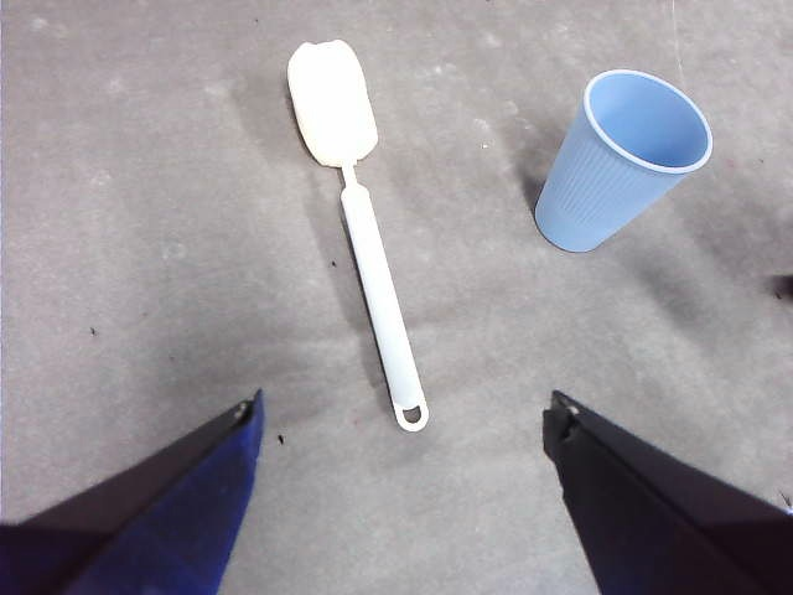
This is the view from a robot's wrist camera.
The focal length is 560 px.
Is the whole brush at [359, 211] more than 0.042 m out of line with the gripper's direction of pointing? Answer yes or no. No
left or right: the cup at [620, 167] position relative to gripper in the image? Right
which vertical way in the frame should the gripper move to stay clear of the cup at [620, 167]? Down
